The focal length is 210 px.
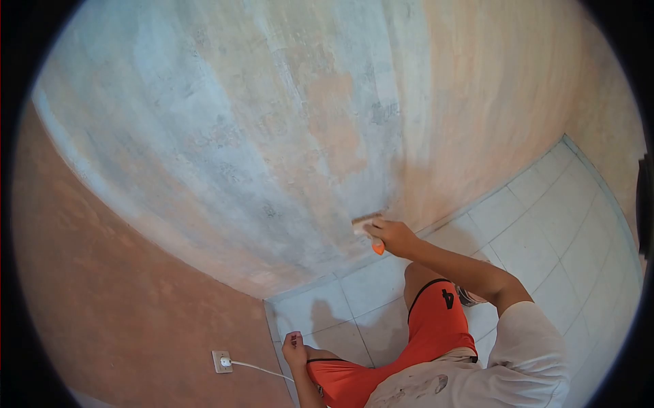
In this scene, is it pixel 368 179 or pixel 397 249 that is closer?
pixel 397 249

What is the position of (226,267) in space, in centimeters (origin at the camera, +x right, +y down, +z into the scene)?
(-37.4, 21.3, 64.8)

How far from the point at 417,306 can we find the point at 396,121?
1.718ft

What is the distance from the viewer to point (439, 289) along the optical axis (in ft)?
1.740

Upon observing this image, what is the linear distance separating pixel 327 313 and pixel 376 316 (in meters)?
0.238

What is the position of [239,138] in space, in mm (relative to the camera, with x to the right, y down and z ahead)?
(-177, -131, 358)

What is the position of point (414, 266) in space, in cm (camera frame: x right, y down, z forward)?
(27.8, 20.1, 65.7)

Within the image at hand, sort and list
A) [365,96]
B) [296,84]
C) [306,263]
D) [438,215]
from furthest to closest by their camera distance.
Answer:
1. [438,215]
2. [306,263]
3. [365,96]
4. [296,84]

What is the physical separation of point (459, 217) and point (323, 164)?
89.2 centimetres

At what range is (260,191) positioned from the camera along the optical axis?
0.475 m

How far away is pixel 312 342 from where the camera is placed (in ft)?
2.792

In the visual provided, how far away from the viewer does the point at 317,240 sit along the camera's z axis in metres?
0.712

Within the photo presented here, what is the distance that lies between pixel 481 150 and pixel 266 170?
74.9 centimetres

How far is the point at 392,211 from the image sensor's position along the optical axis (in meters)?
0.717

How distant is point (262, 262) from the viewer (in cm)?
69.6

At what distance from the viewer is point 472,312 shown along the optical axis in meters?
0.731

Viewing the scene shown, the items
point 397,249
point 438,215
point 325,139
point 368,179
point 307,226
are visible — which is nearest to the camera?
point 325,139

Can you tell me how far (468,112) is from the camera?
1.572ft

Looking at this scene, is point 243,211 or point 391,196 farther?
point 391,196

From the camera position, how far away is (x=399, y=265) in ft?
3.062

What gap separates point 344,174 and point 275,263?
42.5 centimetres

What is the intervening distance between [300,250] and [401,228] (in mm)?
372

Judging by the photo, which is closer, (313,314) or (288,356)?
(288,356)
